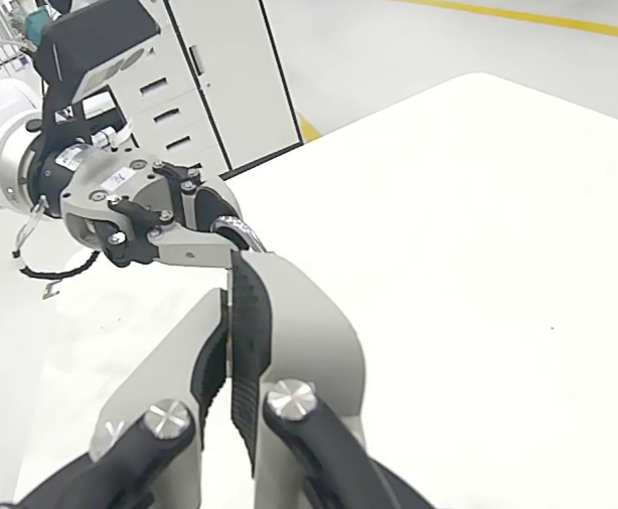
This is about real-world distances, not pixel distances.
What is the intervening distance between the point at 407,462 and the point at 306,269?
20.6 cm

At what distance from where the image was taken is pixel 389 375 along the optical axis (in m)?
0.33

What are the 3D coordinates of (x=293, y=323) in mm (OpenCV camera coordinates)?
(-3, 14, 100)

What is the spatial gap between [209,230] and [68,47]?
0.426ft

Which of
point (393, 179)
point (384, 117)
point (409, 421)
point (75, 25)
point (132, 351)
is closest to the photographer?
point (75, 25)

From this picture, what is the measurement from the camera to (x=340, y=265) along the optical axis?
437mm

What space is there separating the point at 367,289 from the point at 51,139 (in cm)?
26.1

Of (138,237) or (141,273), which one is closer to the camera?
(138,237)

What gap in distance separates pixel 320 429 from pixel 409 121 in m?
0.58

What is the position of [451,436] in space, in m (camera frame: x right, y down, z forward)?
(0.080, 0.100, 0.284)

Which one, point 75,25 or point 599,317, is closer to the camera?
point 75,25

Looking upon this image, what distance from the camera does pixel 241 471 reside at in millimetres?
295

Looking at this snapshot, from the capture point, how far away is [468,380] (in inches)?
12.22

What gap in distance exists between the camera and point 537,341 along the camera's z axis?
321 millimetres

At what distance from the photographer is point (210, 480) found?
29.5cm

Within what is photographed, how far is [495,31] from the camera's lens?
319.8cm

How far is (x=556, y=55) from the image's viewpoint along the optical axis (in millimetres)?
2647

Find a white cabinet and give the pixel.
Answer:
(223, 62)
